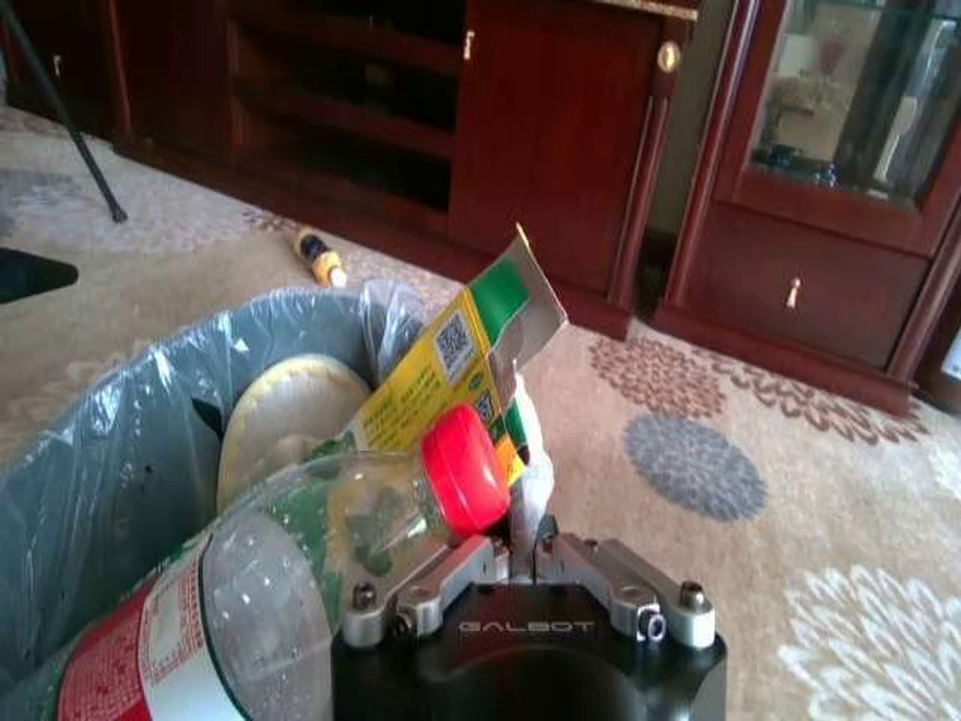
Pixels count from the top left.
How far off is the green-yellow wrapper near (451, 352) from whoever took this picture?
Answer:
~22cm
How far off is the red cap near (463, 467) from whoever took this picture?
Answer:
~16cm
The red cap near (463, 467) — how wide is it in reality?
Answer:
~2cm
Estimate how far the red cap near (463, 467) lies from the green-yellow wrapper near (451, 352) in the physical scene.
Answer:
~7cm
